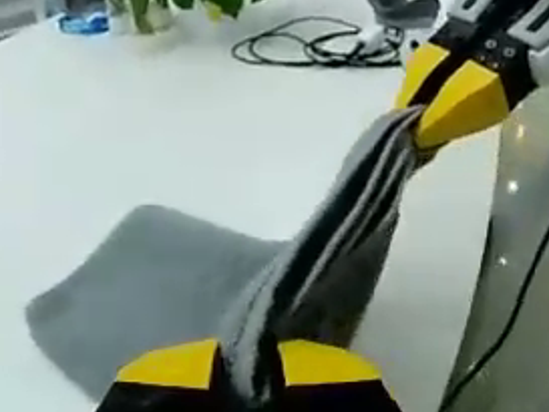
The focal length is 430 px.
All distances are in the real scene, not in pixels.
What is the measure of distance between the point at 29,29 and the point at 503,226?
1.210 m

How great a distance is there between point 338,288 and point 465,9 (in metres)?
0.163

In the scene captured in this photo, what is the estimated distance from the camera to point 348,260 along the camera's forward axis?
6.03 inches

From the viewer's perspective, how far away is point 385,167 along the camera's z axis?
16.7 cm

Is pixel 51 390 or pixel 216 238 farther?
pixel 216 238

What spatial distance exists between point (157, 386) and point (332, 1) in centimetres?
105.9

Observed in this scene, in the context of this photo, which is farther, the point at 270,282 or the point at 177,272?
the point at 177,272

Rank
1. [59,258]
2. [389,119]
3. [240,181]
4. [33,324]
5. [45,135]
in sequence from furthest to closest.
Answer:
[45,135]
[240,181]
[59,258]
[33,324]
[389,119]

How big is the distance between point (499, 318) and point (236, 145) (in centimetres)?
34.6

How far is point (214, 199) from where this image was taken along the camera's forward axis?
43.3cm

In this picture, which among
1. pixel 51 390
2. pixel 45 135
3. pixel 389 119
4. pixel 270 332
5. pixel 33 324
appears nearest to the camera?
pixel 270 332

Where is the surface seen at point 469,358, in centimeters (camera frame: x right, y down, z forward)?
(15.0, 12.3, 29.4)

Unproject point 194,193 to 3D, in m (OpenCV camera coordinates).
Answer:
(-0.084, -0.012, 0.440)

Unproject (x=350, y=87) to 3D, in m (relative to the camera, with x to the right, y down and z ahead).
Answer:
(0.114, -0.173, 0.606)

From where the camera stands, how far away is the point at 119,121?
0.561 m

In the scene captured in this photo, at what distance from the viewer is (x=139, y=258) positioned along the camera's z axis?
0.374m

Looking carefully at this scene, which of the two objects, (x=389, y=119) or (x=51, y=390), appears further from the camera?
(x=51, y=390)

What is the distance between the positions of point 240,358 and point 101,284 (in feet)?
0.922

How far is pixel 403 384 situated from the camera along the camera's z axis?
276mm

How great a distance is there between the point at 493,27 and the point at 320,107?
386 millimetres

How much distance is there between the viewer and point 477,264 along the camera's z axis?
352 mm

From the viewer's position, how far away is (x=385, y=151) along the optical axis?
0.554 ft

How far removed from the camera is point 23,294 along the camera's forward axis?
0.337 metres
